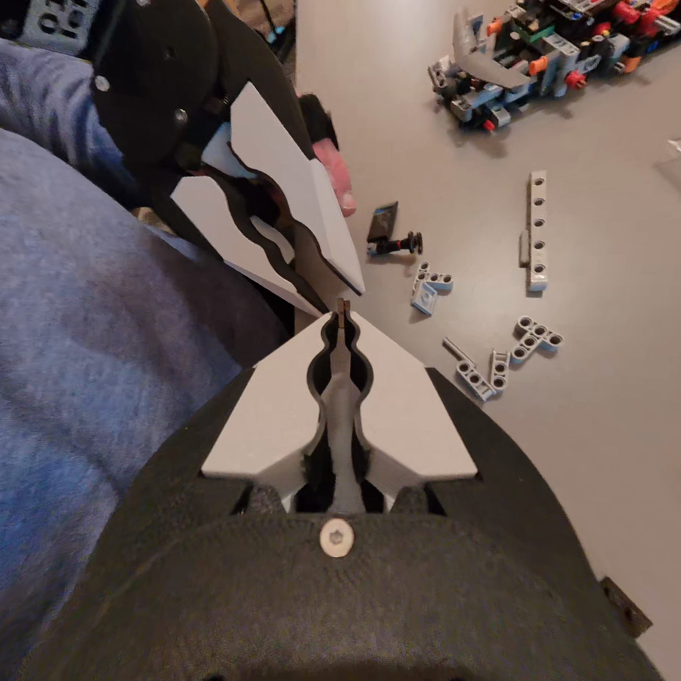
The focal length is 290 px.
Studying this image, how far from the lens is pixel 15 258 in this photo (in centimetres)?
12.9

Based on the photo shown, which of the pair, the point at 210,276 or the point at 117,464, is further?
the point at 210,276

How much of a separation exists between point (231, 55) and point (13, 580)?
0.713 ft

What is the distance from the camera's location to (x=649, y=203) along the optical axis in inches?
6.43

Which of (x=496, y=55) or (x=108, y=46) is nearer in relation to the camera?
(x=108, y=46)

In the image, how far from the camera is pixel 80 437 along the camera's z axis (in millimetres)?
123

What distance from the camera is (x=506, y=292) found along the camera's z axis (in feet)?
0.565

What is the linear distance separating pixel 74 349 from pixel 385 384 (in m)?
0.143

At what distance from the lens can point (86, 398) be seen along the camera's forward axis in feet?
0.418

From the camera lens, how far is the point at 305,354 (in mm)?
100

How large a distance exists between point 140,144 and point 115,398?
124 millimetres

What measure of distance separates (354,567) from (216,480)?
0.112 feet

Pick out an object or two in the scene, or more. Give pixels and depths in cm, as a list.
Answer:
- tabletop (608,479): 12.8 cm

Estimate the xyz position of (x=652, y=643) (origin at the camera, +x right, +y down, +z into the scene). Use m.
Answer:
(0.117, 0.114, 0.107)

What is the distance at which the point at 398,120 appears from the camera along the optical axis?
257 millimetres

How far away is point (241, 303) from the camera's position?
21.5 centimetres

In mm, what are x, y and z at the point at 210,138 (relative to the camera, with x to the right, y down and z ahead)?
(-67, -104, 147)

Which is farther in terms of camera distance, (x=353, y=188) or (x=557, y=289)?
(x=353, y=188)
